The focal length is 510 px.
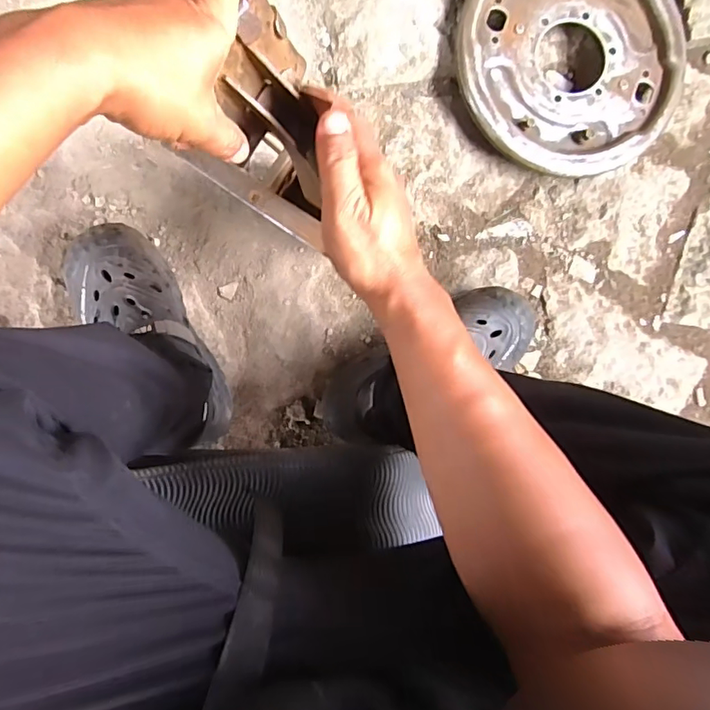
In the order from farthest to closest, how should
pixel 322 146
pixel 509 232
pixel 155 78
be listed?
1. pixel 509 232
2. pixel 322 146
3. pixel 155 78

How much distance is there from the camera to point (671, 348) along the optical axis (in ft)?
2.459

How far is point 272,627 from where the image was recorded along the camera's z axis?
30.9cm

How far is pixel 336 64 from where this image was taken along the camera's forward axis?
1.993 feet

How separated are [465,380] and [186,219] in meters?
0.440

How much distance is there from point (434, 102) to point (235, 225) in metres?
0.307

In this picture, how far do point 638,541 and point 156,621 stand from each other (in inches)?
10.85

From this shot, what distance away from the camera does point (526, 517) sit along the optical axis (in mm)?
284

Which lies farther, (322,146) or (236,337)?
(236,337)

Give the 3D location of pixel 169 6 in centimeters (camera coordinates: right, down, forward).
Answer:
(-9.0, -16.8, 22.0)

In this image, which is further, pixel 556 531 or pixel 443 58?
pixel 443 58

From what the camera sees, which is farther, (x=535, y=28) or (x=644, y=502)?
(x=535, y=28)

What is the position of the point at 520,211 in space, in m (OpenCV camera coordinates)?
(0.219, -0.198, 0.697)

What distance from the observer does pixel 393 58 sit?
617mm

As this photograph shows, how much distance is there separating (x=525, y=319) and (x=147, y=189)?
48.7cm

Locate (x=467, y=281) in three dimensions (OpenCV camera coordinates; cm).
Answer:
(14.3, -10.0, 67.9)

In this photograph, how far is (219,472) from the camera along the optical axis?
495mm

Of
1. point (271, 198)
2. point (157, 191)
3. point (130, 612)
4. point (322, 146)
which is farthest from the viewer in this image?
point (157, 191)

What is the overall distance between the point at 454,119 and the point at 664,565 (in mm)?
547

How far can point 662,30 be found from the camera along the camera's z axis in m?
0.658

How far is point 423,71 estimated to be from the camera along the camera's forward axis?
2.076ft

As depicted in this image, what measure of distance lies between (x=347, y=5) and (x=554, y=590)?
64.6 centimetres

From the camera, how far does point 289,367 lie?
0.648 metres
